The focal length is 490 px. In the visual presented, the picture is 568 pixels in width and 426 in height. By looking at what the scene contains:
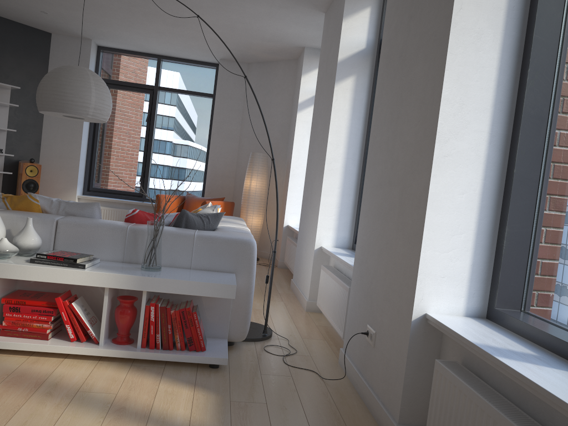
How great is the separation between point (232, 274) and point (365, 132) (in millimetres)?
2029

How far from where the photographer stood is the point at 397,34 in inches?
109

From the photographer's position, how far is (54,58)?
748 cm

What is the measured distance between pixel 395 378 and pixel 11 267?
80.1 inches

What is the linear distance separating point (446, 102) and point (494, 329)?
3.15ft

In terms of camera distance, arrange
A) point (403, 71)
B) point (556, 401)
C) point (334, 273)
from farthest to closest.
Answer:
point (334, 273) → point (403, 71) → point (556, 401)

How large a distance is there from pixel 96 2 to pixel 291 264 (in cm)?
388

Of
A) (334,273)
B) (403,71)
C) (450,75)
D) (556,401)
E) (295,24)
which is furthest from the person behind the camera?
(295,24)

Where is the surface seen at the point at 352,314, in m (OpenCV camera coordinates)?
(0.42, 0.62, 3.03)

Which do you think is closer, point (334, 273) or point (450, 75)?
point (450, 75)

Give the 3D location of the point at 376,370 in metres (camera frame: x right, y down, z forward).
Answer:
(0.47, 0.80, 2.50)

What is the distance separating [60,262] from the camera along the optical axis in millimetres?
2687

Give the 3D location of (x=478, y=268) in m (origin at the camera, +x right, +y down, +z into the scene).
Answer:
(0.86, 0.24, 2.16)

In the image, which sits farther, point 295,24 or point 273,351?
point 295,24

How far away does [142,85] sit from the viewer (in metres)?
8.04

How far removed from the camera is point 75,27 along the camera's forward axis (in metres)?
6.97

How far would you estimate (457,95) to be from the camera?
2.10 metres

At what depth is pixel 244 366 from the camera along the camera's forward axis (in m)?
2.90

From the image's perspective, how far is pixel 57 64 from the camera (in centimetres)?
749

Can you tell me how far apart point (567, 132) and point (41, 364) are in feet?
8.93

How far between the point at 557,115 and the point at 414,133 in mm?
596

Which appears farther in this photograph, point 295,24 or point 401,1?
point 295,24

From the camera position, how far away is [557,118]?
2043 millimetres
